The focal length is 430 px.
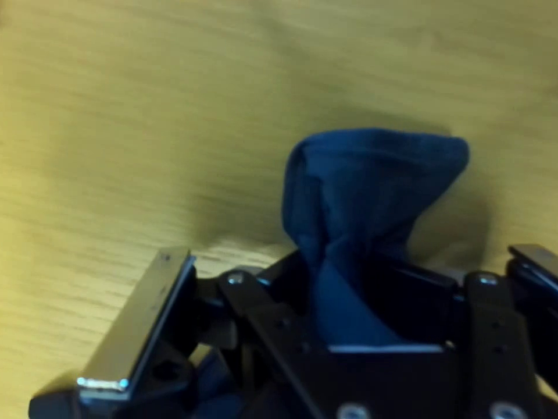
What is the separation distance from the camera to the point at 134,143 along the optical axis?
5.81 inches

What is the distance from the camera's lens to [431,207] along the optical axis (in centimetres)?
15.6

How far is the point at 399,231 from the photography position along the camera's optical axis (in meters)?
0.151

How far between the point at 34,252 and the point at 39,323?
0.031 m

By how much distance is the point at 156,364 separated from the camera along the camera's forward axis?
8.8cm

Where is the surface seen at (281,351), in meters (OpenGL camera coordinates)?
(0.000, -0.029, -0.087)

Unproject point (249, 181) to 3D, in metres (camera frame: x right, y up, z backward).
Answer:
(-0.011, 0.010, -0.152)

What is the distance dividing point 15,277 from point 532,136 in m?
0.197

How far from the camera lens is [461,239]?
6.34 inches

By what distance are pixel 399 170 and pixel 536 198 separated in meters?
0.056

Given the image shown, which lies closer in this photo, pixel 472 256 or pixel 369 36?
pixel 369 36

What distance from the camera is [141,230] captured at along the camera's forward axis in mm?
157

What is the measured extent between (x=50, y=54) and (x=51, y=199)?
5.1cm

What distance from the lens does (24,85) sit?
0.141 metres

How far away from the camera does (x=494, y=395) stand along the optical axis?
2.95 inches

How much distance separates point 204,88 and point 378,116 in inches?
2.34

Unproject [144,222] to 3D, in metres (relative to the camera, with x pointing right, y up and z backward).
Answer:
(-0.050, -0.005, -0.156)

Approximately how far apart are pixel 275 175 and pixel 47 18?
90 millimetres

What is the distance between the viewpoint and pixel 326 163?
14.0 centimetres
